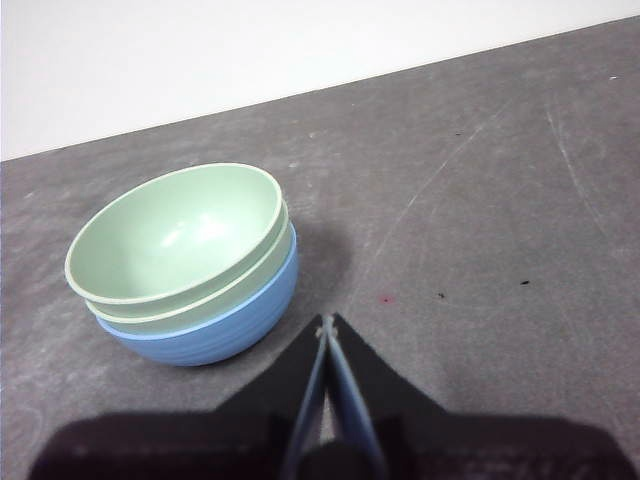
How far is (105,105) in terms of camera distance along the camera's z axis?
0.778 m

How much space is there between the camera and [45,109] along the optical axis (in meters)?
0.786

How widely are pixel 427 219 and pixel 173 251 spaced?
21.0cm

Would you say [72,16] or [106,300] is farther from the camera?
[72,16]

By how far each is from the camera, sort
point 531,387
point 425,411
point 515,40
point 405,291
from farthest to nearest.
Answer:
1. point 515,40
2. point 405,291
3. point 531,387
4. point 425,411

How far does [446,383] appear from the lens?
0.246m

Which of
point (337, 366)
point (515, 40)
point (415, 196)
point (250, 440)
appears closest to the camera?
point (250, 440)

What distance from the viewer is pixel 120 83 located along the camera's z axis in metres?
0.756

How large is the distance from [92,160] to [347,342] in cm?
73.1

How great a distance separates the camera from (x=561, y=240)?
314 millimetres

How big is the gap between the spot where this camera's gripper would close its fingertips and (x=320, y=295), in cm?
19.5

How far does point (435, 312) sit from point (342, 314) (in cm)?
6.2

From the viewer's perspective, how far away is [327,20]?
687 mm

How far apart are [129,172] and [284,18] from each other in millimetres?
327

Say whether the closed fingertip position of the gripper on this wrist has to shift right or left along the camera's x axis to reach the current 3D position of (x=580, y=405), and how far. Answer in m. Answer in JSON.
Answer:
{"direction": "right", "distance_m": 0.122}

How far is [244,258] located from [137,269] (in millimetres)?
136

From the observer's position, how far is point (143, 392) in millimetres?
292

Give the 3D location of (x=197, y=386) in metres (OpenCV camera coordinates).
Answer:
(-0.082, 0.094, 0.286)

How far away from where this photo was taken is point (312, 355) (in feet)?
0.334

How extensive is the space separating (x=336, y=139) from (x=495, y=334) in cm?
35.5

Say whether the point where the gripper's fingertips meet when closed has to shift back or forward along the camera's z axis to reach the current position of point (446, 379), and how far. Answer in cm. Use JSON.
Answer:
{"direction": "forward", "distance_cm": 11.4}

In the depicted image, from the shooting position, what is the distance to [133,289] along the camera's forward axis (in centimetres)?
32.4

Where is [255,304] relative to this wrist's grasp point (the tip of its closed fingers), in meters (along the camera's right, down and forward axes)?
(-0.041, 0.012, 0.123)

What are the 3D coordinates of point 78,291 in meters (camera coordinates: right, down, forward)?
(-0.134, 0.028, 0.243)

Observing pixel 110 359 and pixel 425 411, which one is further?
pixel 110 359

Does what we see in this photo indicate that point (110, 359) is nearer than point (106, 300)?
No

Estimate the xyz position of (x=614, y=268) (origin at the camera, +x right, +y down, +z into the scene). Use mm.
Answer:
(179, 19, 283)
